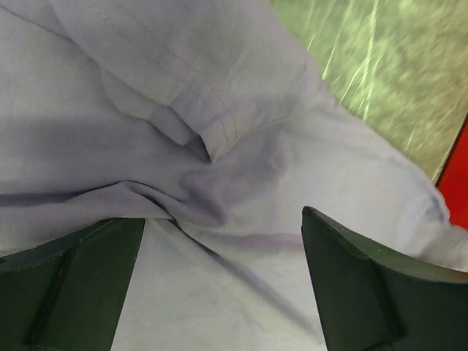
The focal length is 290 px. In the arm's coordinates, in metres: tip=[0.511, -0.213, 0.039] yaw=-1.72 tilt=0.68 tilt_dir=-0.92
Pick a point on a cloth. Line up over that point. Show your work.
Cloth: pixel (158, 110)
Going straight down, the gripper lands at: (215, 205)
Error right in the picture: about -0.024 m
Error up in the picture: about 0.052 m
Picture right, in the arm's axes = (cos(yaw), sin(yaw)) = (cos(-1.72), sin(-1.72)) = (-0.149, -0.989)
Picture up, in the arm's axes = (-sin(yaw), cos(yaw)) = (0.989, -0.149)
Move = error right * picture right + error up * picture up = -0.024 * (-0.149, -0.989) + 0.052 * (0.989, -0.149) = (0.055, 0.016) m
New position = tip + move = (0.511, -0.213) + (0.055, 0.016) = (0.566, -0.197) m
Length of the move = sqrt(0.055^2 + 0.016^2) = 0.057 m
Lined up before moving (within 0.02 m)? 0.057 >= 0.02, so no
